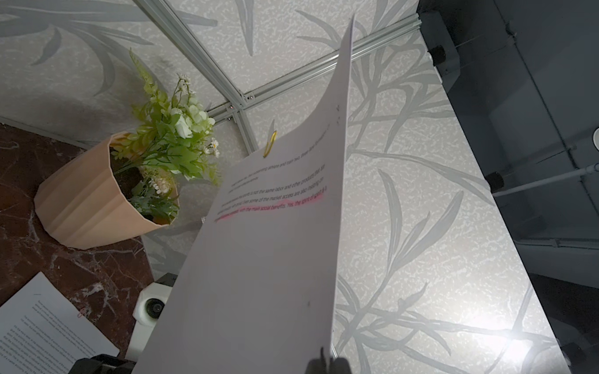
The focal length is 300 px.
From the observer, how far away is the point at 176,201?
2.357 ft

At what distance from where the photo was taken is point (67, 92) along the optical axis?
67.3 cm

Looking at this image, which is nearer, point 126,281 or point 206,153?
point 206,153

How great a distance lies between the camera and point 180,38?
0.593 m

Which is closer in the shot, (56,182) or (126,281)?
(56,182)

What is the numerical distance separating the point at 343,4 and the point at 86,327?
843mm

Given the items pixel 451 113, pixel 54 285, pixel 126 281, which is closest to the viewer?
pixel 54 285

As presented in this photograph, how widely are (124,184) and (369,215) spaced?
0.596 meters

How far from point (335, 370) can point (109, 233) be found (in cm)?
66.1

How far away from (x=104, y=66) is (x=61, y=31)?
0.098 metres

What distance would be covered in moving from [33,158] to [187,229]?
14.50 inches

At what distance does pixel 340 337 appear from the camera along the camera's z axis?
0.799 metres

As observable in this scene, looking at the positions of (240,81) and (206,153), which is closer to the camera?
(206,153)

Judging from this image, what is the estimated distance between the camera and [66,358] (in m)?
0.546

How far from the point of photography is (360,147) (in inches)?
33.89

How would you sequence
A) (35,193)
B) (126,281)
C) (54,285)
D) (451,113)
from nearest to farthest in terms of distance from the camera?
(54,285), (35,193), (126,281), (451,113)

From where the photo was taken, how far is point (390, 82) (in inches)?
34.23

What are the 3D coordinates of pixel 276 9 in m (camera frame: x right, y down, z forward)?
(-0.045, -0.355, 0.670)

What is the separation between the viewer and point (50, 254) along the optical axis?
1.982ft

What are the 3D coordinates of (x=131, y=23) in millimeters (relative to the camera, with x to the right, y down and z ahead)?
(-297, -274, 586)

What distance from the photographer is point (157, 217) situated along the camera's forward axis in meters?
0.672

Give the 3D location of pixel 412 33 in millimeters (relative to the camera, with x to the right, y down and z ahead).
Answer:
(339, -423, 875)

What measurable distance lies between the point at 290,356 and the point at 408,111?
85.0 centimetres
